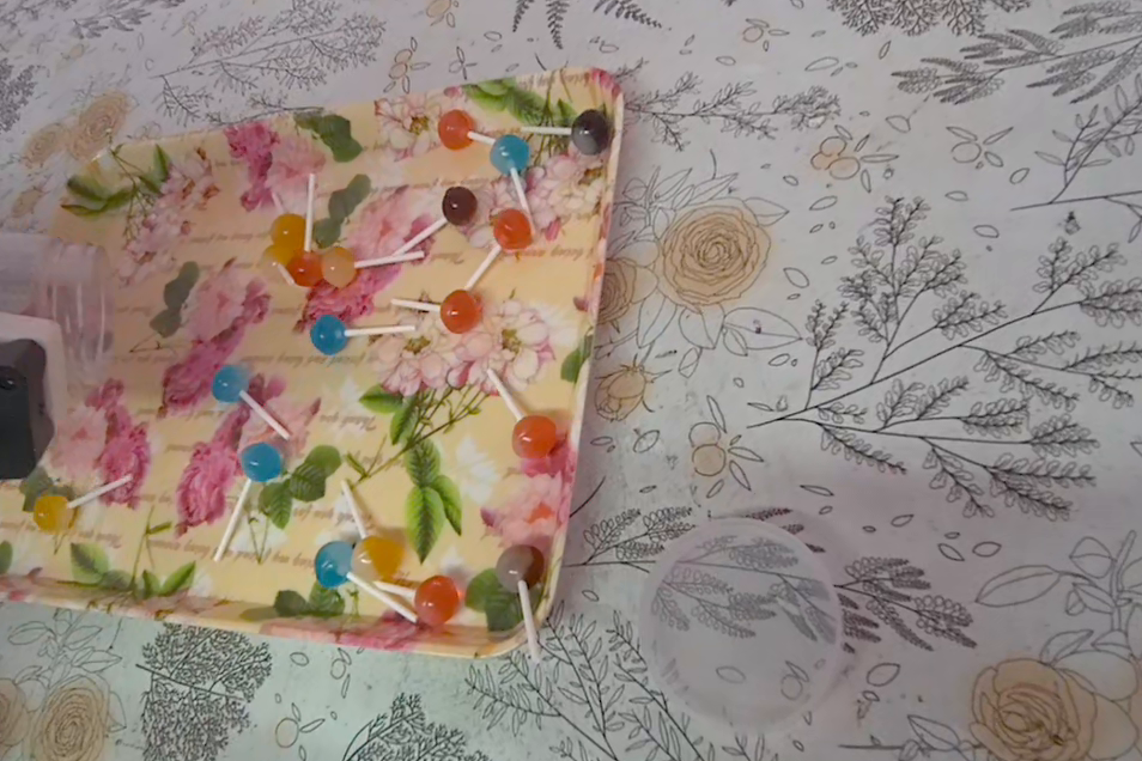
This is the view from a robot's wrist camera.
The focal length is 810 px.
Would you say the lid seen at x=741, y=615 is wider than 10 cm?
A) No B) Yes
A)
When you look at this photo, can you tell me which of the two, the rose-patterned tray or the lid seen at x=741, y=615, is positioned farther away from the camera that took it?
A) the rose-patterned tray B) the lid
A)
